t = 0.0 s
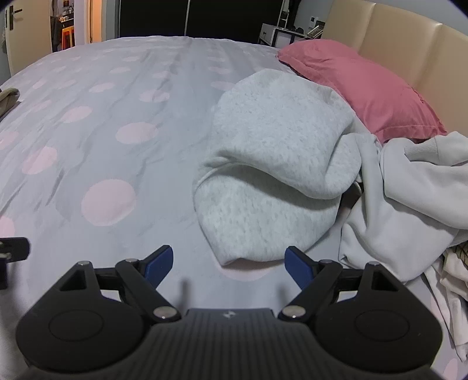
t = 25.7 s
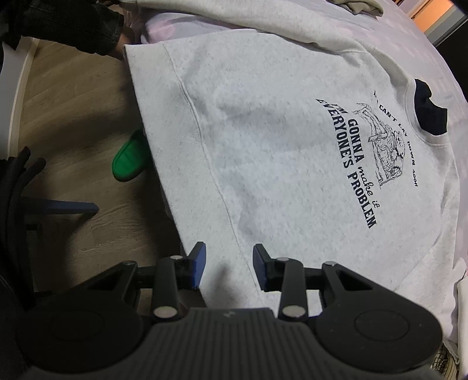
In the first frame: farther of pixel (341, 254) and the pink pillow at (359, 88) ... the pink pillow at (359, 88)
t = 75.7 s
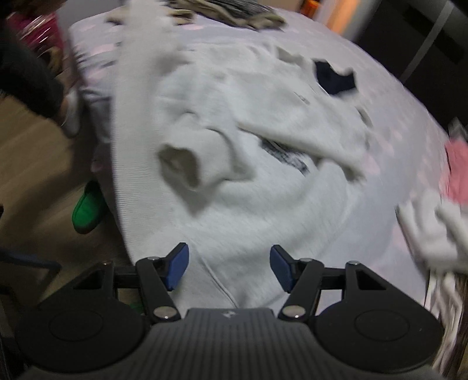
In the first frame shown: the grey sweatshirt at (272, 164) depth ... 19.1 cm
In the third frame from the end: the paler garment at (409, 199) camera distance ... 20.9 cm
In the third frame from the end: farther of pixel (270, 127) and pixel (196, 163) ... pixel (196, 163)
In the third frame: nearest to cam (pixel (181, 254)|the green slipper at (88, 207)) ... pixel (181, 254)
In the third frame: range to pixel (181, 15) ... 51.6 cm
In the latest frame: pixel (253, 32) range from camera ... 60.5 cm
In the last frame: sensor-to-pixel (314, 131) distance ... 33.7 cm
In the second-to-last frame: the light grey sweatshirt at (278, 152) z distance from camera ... 27.0 cm
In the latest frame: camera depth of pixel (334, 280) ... 8.1 cm
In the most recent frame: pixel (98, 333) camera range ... 4.0 cm
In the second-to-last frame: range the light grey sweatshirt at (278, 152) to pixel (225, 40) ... 21.3 cm
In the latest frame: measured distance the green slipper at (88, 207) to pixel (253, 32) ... 84.2 cm
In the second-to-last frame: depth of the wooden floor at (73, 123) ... 71.3 cm
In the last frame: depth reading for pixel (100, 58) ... 37.5 cm
